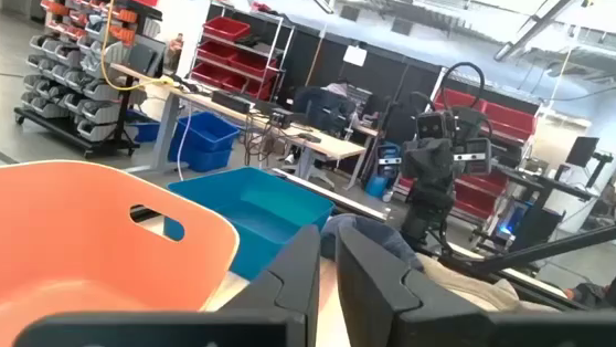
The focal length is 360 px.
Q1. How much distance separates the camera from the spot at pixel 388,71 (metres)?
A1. 4.60 metres

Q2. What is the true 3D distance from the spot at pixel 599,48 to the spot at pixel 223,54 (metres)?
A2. 4.49 metres

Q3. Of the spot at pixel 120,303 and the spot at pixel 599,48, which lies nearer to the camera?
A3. the spot at pixel 120,303

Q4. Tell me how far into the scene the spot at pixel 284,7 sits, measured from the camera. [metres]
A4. 5.04 metres

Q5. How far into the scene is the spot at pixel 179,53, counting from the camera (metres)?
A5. 5.08 metres

